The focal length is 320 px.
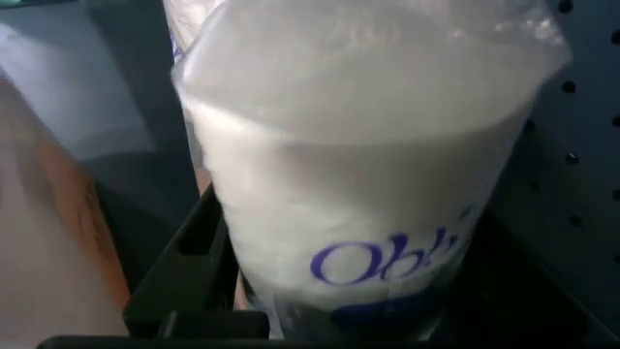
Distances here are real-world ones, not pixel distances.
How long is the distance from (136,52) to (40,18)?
0.099 metres

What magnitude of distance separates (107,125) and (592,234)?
0.328m

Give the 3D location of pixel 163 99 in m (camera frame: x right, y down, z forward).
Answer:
(-0.127, -0.064, 0.263)

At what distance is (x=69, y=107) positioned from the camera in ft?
0.797

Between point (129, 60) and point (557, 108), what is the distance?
32.8 centimetres

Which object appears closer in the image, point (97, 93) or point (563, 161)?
point (563, 161)

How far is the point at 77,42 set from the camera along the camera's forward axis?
28.5cm

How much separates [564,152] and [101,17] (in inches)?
15.96

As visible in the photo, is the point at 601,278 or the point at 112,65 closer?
the point at 601,278

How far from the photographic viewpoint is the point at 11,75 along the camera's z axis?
0.818ft

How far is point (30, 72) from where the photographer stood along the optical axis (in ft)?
0.837

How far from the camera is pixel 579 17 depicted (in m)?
0.144

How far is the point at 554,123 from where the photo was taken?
166 millimetres

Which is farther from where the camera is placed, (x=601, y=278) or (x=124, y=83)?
(x=124, y=83)

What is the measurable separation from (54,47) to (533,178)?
1.283 feet

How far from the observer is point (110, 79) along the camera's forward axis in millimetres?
267

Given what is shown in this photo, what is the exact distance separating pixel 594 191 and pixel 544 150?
31 millimetres

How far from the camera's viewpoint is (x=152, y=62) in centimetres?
28.8

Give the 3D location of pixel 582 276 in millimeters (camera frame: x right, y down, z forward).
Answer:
(158, 59, 184)

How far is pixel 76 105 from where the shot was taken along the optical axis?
245 mm

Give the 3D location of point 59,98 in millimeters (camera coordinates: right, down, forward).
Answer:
(-203, -62, 246)
